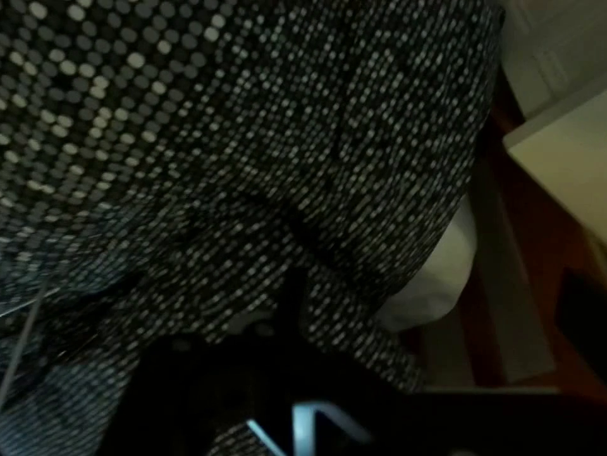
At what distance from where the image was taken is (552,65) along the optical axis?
344 millimetres

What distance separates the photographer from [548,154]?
0.358 metres

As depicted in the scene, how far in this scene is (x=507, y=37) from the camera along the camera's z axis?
1.234 ft

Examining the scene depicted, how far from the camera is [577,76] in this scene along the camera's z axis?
13.05 inches

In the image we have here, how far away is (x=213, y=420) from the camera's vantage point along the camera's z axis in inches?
4.57

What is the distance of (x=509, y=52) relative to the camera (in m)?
0.372

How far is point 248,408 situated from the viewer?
0.118m

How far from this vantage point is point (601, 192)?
40.8 cm
